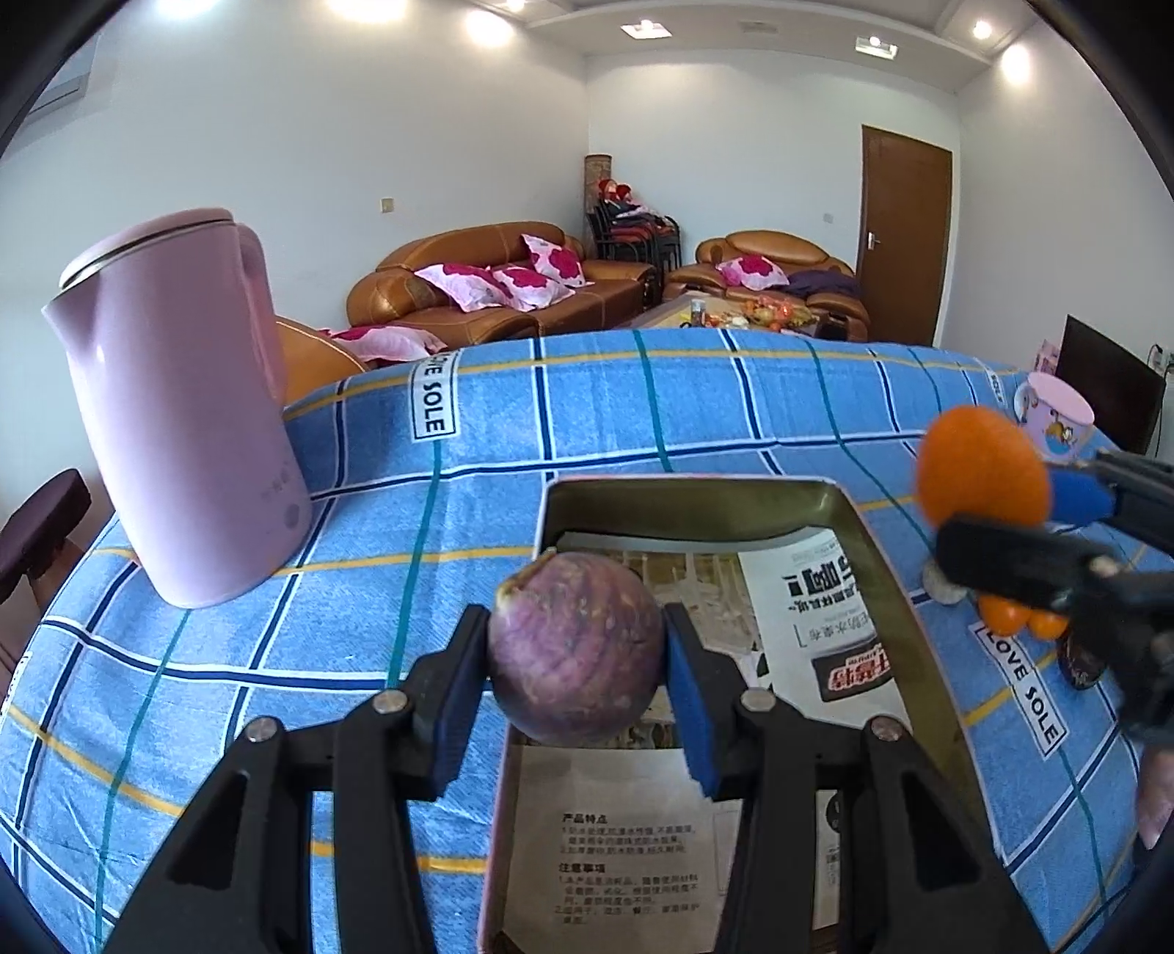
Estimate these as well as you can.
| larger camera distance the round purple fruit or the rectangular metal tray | The rectangular metal tray |
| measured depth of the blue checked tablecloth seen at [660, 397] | 31.4 cm |
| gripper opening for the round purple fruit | 4.0 cm |
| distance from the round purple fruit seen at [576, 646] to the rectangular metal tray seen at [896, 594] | 14.3 cm |
